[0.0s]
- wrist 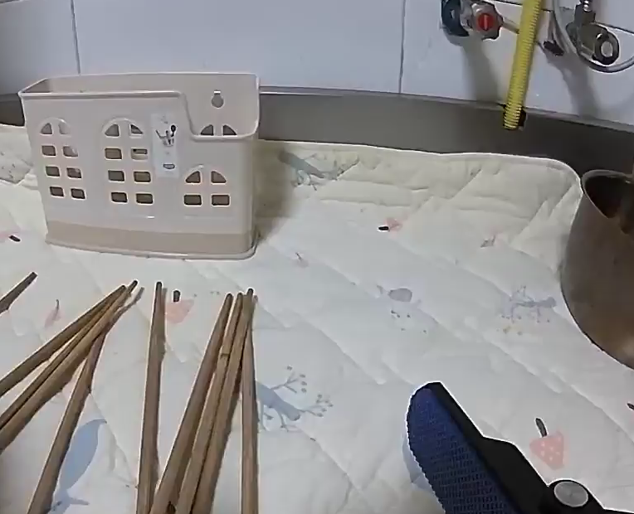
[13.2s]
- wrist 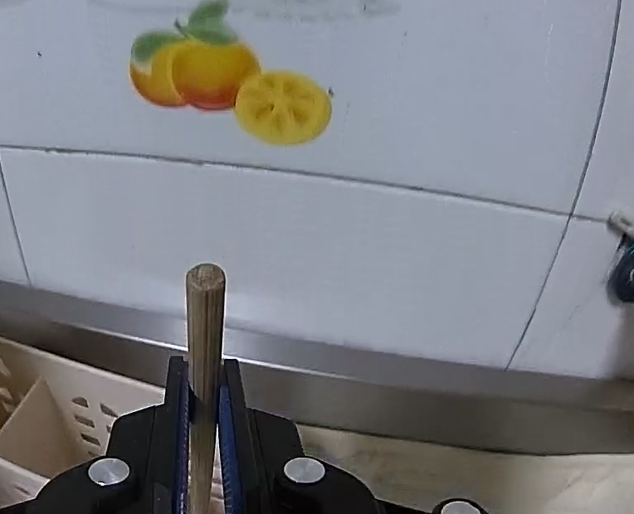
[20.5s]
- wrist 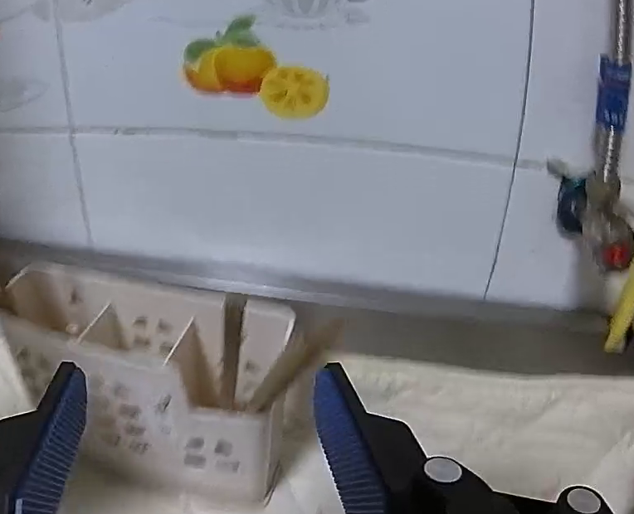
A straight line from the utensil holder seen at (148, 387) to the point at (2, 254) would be 239 mm long.
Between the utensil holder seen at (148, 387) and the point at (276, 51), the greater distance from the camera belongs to the point at (276, 51).
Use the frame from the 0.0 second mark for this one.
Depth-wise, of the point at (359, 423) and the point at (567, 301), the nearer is the point at (359, 423).
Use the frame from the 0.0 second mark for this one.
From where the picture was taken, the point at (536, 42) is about 469 mm away.
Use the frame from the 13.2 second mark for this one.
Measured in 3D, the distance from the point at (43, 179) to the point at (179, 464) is 248 mm.
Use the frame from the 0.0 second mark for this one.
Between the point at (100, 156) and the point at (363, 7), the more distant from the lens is the point at (363, 7).
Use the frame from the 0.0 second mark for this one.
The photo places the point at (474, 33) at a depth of 403 mm.
